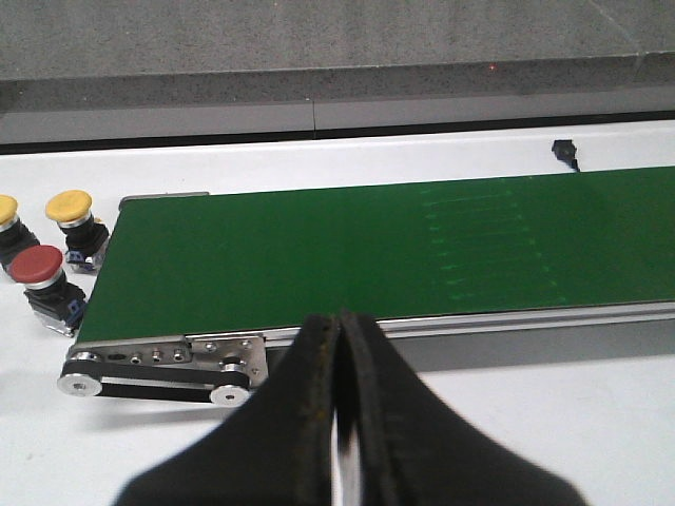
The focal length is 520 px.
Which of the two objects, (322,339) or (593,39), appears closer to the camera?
(322,339)

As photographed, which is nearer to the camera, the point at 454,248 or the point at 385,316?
the point at 385,316

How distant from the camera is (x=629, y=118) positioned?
659 millimetres

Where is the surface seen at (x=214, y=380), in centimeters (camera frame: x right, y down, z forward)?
(-8.6, 10.4, 35.9)

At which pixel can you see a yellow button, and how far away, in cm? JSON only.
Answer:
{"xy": [72, 210], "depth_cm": 44.8}

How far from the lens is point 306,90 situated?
598 mm

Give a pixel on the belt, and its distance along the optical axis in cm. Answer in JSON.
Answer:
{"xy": [369, 248], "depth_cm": 41.6}

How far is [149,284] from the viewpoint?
0.39 metres

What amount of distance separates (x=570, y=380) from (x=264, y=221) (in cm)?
27.5

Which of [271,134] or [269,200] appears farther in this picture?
[271,134]

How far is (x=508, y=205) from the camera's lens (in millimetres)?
450

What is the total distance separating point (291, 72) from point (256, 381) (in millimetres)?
345

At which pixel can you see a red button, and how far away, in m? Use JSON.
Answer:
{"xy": [40, 269], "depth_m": 0.397}

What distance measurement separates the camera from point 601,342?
1.410 ft

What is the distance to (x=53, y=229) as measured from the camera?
536 millimetres

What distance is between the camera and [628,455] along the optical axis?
0.36 meters

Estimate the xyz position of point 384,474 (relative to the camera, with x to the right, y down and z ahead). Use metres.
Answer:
(0.006, 0.030, 0.064)

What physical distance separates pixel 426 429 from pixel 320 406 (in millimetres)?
16

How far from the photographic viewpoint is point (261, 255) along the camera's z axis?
1.355ft

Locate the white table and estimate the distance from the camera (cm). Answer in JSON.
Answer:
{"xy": [527, 422], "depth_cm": 38.1}

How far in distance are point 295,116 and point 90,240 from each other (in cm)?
27.6
